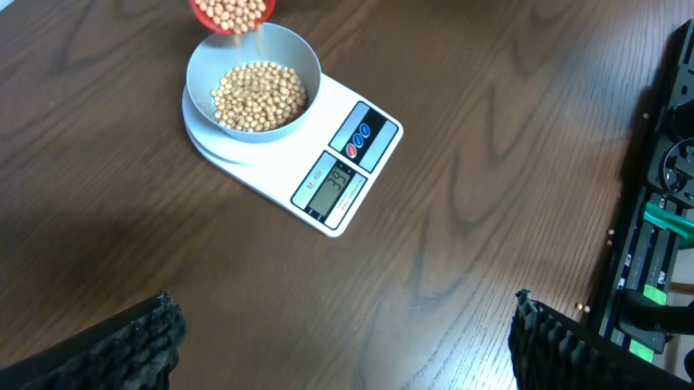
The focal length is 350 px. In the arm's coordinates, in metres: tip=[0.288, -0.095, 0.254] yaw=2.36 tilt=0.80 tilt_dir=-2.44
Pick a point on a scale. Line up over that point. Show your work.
Scale: at (311, 169)
Where the gripper would land: (322, 319)
Offset right in the image ≈ -0.017 m
Offset up in the image ≈ 0.145 m
Image right, in the arm's axes = (cos(yaw), sin(yaw)) = (cos(2.36), sin(2.36)) = (-0.710, 0.704)
Image up, in the arm's axes = (-sin(yaw), cos(yaw)) = (-0.704, -0.710)
Move = offset right × image right + offset up × image up = -0.017 × (-0.710, 0.704) + 0.145 × (-0.704, -0.710) = (-0.090, -0.115) m
New position = tip + move = (0.288, -0.095) + (-0.090, -0.115) = (0.198, -0.210) m
Length of the move = √((-0.090)² + (-0.115)²) = 0.146 m
Lined up already (within 0.02 m)? 0.146 ≥ 0.02, so no
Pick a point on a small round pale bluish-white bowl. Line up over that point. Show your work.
Small round pale bluish-white bowl: at (275, 44)
Where the gripper would land: (322, 319)
Offset right in the image ≈ -0.058 m
Offset up in the image ≈ 0.258 m
Image right, in the arm's axes = (cos(yaw), sin(yaw)) = (cos(2.36), sin(2.36)) = (-0.710, 0.704)
Image up, in the arm's axes = (-sin(yaw), cos(yaw)) = (-0.704, -0.710)
Move = offset right × image right + offset up × image up = -0.058 × (-0.710, 0.704) + 0.258 × (-0.704, -0.710) = (-0.140, -0.224) m
New position = tip + move = (0.288, -0.095) + (-0.140, -0.224) = (0.148, -0.319) m
Length of the move = √((-0.140)² + (-0.224)²) = 0.264 m
Lined up already (within 0.02 m)? 0.264 ≥ 0.02, so no
